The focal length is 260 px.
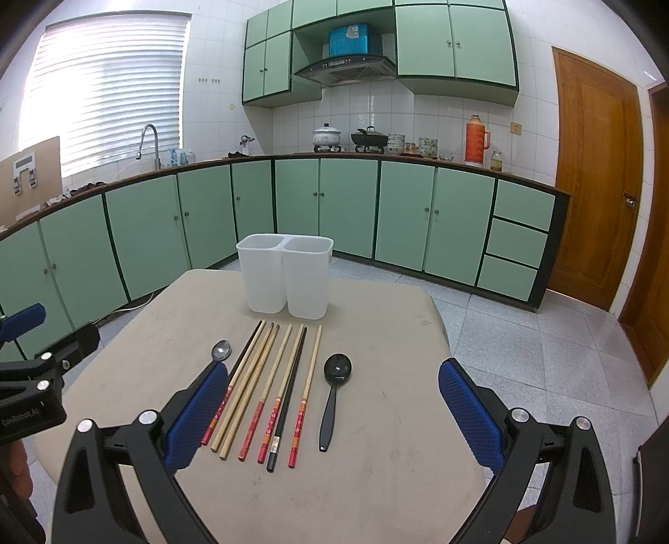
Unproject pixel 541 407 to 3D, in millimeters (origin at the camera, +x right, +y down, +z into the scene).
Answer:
(838, 531, 696)

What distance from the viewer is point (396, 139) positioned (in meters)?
1.504

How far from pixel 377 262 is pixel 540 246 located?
1.102 metres

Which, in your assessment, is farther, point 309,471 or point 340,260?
point 340,260

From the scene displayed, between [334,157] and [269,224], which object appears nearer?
[334,157]

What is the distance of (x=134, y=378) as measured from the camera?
0.268 m

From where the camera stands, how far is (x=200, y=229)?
155.0 cm

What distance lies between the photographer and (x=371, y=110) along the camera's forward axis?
6.253 ft

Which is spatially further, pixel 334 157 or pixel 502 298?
pixel 334 157

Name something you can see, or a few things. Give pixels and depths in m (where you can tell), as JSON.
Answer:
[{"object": "wooden door", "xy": [597, 179]}, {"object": "white two-compartment holder", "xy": [287, 275], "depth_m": 0.397}, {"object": "metal spoon", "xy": [221, 350], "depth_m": 0.340}, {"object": "black spoon", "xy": [334, 390], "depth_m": 0.285}, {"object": "beige table", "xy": [376, 486], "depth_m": 0.177}]

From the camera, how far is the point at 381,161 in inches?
59.80

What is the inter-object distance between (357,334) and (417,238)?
4.354ft

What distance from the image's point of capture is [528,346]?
1036mm

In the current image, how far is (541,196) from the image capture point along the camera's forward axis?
1.053m

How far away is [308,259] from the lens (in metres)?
0.371

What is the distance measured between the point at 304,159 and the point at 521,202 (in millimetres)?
1488

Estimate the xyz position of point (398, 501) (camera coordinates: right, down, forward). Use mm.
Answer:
(58, 203, 160)

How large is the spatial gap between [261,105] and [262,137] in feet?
1.170
